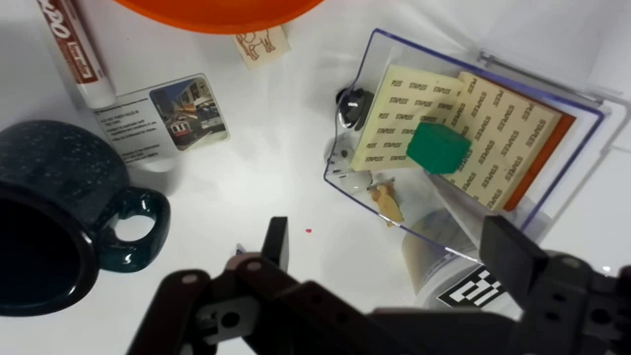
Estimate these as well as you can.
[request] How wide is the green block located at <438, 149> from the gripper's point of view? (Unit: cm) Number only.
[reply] 4.3
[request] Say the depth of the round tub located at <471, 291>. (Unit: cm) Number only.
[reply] 32.5
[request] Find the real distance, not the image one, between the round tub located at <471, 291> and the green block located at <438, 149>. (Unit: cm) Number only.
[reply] 14.4
